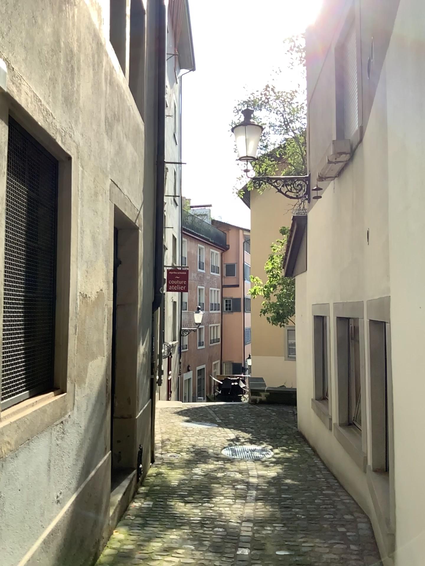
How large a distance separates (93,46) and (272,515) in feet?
12.6

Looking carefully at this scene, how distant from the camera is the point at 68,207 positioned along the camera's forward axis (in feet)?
8.75

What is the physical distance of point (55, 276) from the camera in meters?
2.55

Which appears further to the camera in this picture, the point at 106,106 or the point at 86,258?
the point at 106,106

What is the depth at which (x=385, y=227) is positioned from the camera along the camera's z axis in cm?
283

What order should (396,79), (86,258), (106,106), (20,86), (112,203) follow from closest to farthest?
1. (20,86)
2. (396,79)
3. (86,258)
4. (106,106)
5. (112,203)

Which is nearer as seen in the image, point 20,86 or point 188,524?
point 20,86

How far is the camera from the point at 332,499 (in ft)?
14.1

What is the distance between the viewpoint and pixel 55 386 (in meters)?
2.51

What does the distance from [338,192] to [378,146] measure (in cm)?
181

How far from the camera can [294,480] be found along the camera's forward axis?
488 cm

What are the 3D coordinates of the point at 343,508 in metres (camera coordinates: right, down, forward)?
(1.12, 1.97, 4.09)

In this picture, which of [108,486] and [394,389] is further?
[108,486]

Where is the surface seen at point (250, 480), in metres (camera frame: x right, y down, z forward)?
(0.38, 2.05, 4.87)

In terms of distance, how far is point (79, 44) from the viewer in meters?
2.85

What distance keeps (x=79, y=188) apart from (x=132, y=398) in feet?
8.33

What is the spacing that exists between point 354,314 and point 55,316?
266cm

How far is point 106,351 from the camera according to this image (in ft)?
11.1

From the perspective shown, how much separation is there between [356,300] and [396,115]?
2053mm

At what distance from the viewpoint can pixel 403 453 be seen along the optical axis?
2146mm

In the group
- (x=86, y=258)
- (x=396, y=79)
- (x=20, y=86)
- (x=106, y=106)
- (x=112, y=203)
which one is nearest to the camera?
(x=20, y=86)

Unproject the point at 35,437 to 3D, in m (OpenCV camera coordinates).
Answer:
(-0.80, 0.70, 2.12)

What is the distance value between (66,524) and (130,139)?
323 centimetres
